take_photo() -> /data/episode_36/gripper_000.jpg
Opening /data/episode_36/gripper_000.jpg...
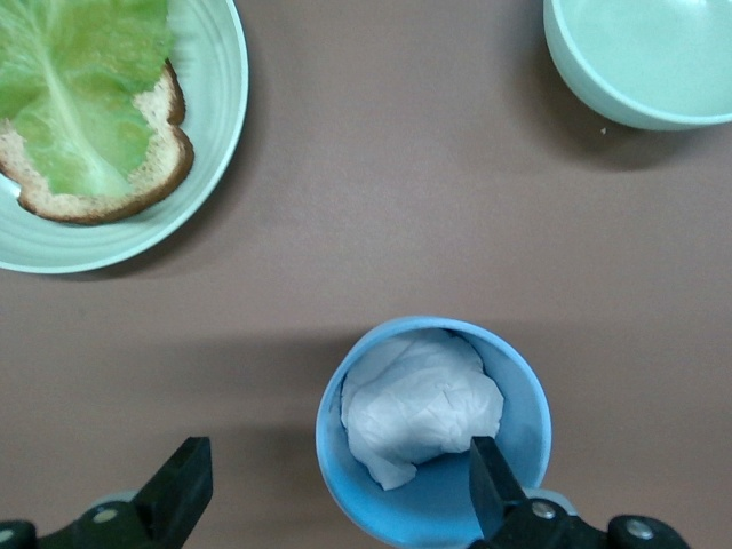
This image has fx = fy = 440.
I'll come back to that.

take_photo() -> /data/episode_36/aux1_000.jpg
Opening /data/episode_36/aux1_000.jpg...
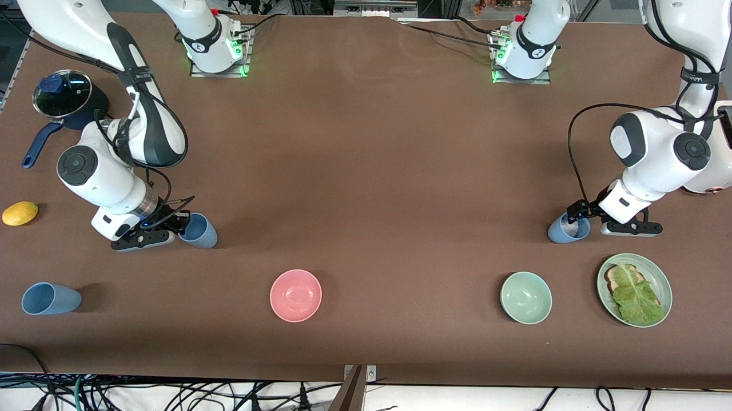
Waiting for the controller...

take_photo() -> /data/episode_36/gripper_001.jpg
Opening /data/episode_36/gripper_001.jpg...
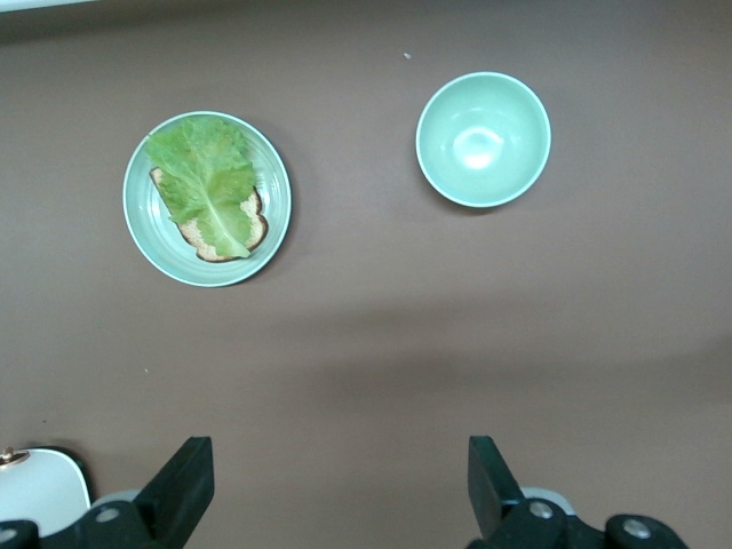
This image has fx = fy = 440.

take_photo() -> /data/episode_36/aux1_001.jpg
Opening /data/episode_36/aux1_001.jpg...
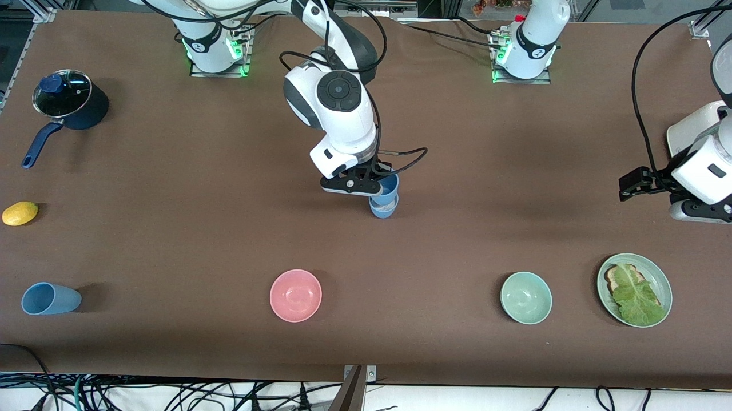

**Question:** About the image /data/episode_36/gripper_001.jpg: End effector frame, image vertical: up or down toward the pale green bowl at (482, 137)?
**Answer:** up

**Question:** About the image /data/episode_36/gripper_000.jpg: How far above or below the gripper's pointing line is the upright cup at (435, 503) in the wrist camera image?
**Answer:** down by 2.1 cm

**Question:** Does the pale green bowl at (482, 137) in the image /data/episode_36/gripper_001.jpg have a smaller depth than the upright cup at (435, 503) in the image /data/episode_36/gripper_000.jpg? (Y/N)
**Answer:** N

